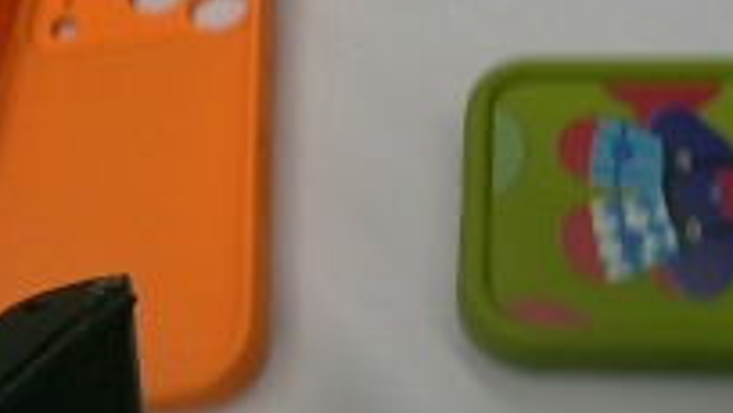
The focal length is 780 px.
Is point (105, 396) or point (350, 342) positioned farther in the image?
point (350, 342)

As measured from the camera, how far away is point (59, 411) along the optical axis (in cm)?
7.3

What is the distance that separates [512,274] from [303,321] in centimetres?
4.6

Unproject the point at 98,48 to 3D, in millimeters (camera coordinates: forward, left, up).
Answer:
(223, 73, 43)

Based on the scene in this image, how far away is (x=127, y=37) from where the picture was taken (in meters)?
0.22

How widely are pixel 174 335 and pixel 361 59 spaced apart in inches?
3.39

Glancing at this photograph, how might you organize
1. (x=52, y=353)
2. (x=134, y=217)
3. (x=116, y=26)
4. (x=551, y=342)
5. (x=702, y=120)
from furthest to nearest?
(x=116, y=26) → (x=134, y=217) → (x=702, y=120) → (x=551, y=342) → (x=52, y=353)

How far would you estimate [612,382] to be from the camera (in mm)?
148

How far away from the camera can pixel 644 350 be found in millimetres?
141

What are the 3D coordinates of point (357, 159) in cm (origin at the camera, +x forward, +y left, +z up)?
(18.9, 0.2, 1.1)

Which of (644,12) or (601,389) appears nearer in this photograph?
(601,389)

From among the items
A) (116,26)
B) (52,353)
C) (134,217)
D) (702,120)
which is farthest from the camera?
(116,26)

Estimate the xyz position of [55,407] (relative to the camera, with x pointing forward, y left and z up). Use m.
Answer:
(0.072, 0.028, -0.018)

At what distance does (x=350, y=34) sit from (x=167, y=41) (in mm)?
51

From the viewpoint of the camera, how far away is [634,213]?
0.16 m

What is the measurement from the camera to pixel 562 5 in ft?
0.68

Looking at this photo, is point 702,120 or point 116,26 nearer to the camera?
point 702,120

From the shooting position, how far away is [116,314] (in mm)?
83

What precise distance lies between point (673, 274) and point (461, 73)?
0.08m

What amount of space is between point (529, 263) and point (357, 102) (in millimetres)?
68

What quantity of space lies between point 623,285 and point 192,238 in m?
0.10

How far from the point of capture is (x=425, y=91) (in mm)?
197

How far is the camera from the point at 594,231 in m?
0.16
